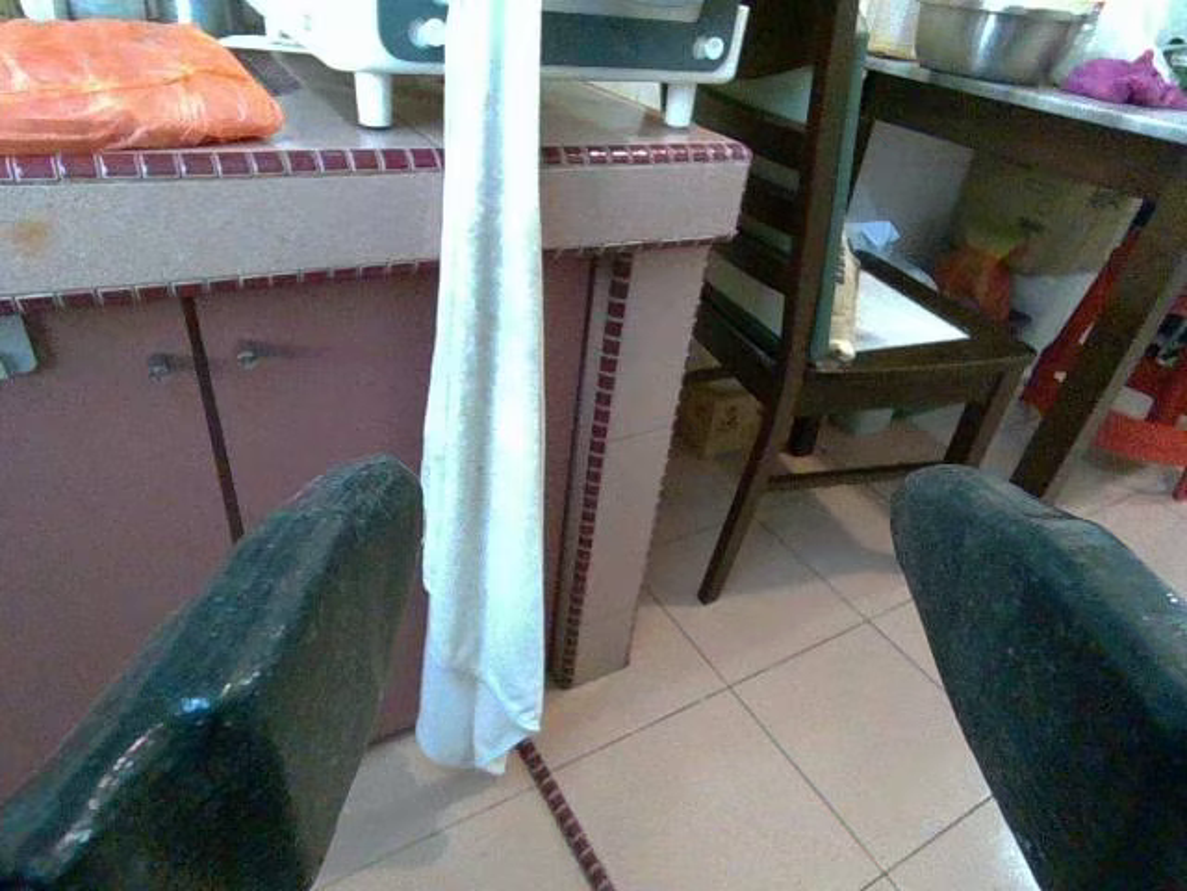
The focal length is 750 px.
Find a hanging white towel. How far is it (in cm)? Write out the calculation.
Location: (481, 370)
Edge pixels: (430, 385), (544, 387)
Span in the image = √((544 - 430)² + (387 - 385)²) = 114 px
Physical span ≈ 8.6 cm
Distance from the camera = focal length · physical span / span in the image = 750 · 8.6 / 114 = 56.6 cm
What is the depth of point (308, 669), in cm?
6.5
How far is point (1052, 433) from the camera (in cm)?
123.5
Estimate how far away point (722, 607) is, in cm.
116.0
